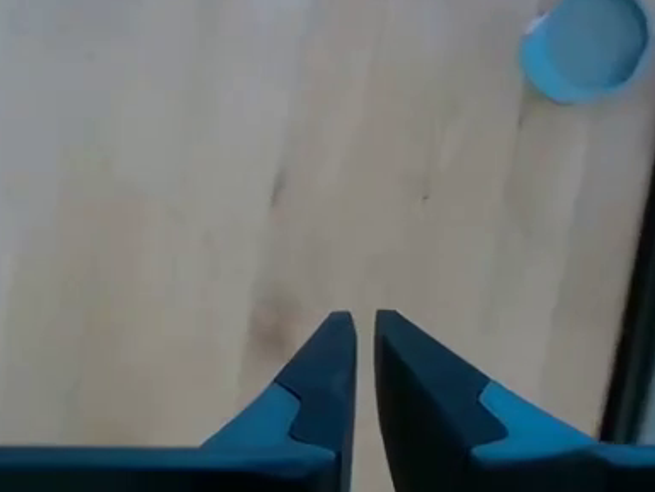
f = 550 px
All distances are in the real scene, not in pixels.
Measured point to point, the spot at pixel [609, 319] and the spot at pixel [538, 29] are 7.4 inches apart.
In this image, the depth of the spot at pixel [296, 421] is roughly 2.5 inches.
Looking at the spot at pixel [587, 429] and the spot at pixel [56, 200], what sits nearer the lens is the spot at pixel [56, 200].
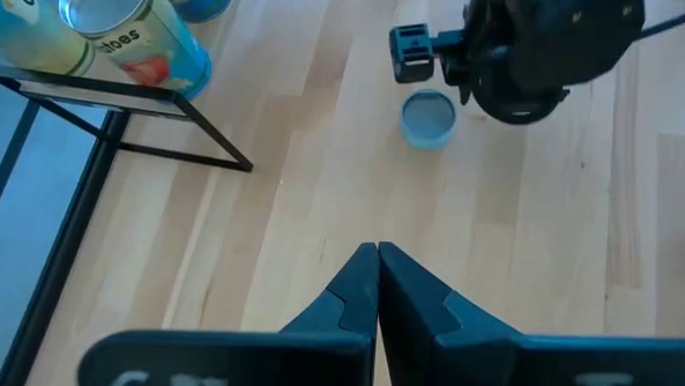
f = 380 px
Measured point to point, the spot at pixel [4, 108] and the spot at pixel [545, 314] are 86.2 inches apart.
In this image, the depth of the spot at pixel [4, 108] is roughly 64.6 inches.
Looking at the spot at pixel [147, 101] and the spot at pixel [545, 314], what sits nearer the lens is the spot at pixel [147, 101].
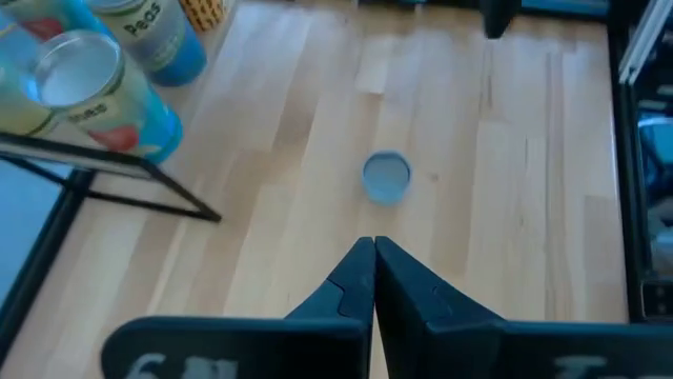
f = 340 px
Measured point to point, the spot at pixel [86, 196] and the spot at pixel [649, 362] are 23.0 inches apart.
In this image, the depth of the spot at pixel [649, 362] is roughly 1.4 inches.
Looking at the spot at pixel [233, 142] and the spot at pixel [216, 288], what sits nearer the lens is the spot at pixel [216, 288].
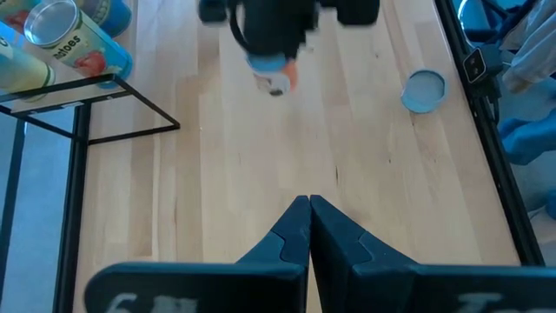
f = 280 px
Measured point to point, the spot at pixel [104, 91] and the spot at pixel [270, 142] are 10.4 inches apart.
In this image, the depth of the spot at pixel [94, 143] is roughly 22.2 inches.
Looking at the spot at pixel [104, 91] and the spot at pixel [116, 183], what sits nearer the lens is the spot at pixel [104, 91].
